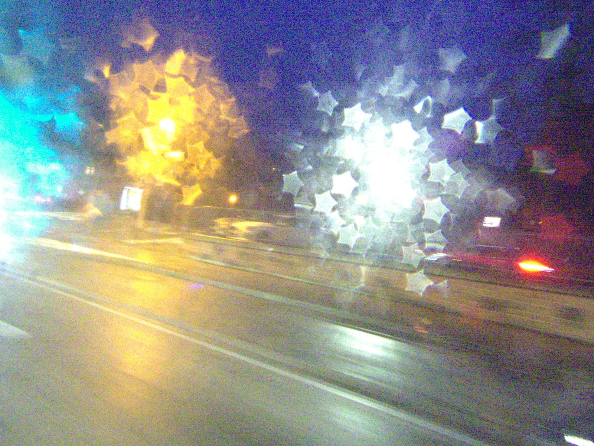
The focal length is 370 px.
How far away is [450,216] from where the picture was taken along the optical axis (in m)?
48.3

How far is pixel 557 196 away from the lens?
2115 cm

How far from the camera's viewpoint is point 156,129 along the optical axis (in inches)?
742

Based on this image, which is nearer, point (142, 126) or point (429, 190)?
point (142, 126)

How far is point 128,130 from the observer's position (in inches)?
660

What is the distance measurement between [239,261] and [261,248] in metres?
1.01

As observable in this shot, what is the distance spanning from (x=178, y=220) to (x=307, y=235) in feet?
31.3

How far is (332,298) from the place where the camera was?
8.57 metres

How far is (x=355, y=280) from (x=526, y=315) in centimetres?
404

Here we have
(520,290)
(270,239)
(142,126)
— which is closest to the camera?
(520,290)

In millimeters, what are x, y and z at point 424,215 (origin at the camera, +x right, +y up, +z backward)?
(17844, 982, -51209)

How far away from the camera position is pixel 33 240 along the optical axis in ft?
38.9

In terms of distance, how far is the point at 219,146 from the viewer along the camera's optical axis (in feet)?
74.0

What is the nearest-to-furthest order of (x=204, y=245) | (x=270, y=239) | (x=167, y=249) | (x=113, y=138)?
(x=270, y=239) < (x=204, y=245) < (x=167, y=249) < (x=113, y=138)

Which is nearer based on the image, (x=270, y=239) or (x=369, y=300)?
(x=369, y=300)

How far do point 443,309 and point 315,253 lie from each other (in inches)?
147

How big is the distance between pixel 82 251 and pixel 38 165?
147 inches

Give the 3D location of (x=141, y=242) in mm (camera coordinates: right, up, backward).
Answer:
(-6616, -824, -15627)

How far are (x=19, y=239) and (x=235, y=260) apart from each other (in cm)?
682

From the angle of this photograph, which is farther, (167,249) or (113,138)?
(113,138)

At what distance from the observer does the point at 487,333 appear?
820cm

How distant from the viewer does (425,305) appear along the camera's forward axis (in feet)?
29.7

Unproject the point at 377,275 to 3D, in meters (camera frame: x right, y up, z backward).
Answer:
(2.16, -1.35, -9.80)
